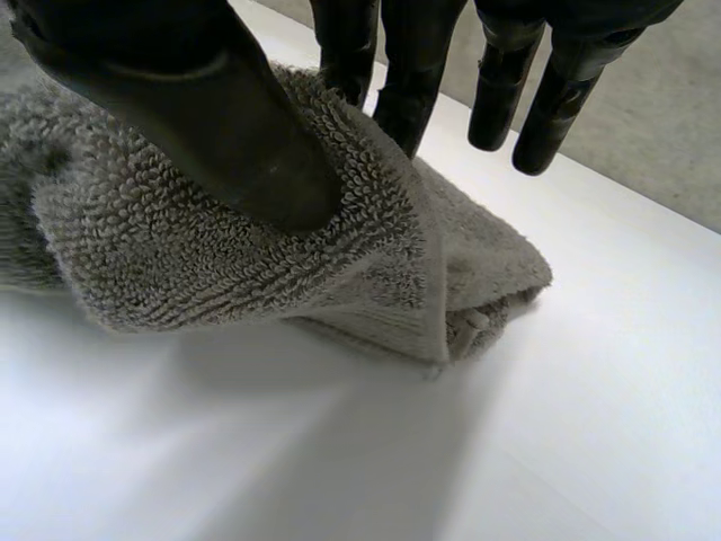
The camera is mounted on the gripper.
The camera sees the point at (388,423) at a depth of 11.9in.
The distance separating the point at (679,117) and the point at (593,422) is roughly 16.9in.
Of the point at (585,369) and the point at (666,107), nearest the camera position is the point at (585,369).
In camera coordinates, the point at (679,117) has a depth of 21.4in.
